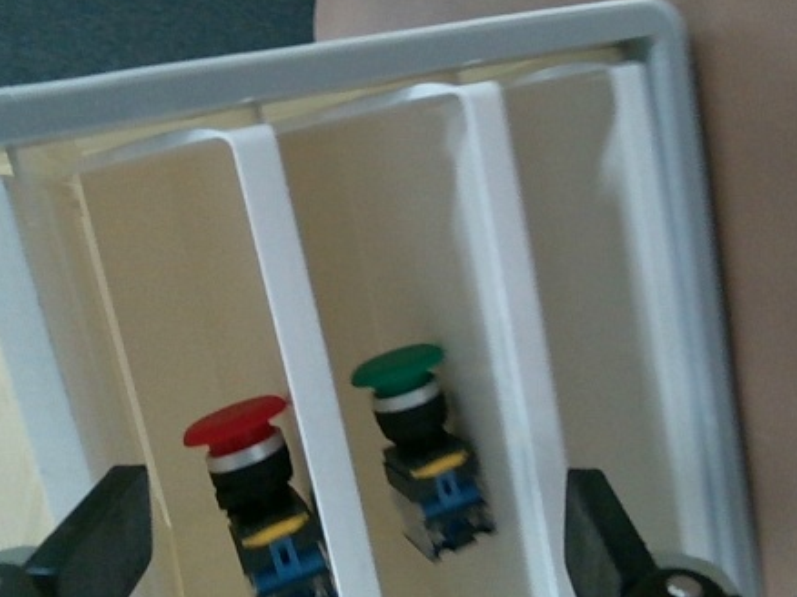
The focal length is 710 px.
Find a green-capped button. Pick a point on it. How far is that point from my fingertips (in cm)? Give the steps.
Where the fingertips would meet: pixel (358, 507), depth ≈ 16.4 cm
Green-capped button: pixel (399, 370), depth ≈ 27.7 cm
Forward = object depth - fingertip depth = 27.7 - 16.4 = 11.3 cm
Right of the fingertips ≈ 0.9 cm
Down from the fingertips ≈ -1.2 cm
Distance = √(forward² + right² + down²) = √(11.3² + 0.9² + (-1.2)²) = 11.4 cm
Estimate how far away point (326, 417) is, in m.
0.201
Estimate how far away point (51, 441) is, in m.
0.178
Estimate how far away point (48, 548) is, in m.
0.116
